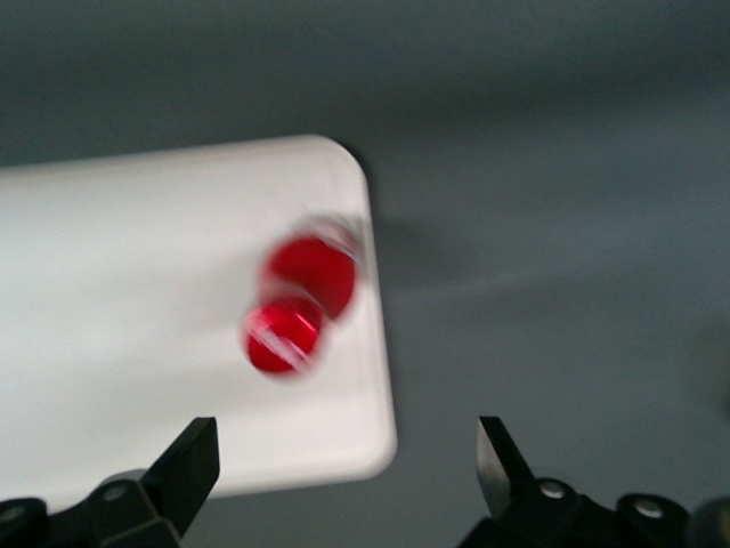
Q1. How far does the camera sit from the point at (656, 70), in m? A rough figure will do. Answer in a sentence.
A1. From where the picture was taken, the point at (656, 70) is about 0.31 metres away.

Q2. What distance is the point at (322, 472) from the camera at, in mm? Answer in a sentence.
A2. The depth of the point at (322, 472) is 367 millimetres.

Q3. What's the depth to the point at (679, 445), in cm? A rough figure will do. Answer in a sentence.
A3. From the viewpoint of this photo, the point at (679, 445) is 39 centimetres away.

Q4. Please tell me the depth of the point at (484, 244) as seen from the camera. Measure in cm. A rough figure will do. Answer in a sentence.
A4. Seen from the camera, the point at (484, 244) lies at a depth of 33 centimetres.

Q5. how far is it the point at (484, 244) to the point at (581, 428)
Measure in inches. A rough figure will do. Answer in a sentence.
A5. Between the point at (484, 244) and the point at (581, 428), the distance is 7 inches.

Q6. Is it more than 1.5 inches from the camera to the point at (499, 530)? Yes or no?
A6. yes

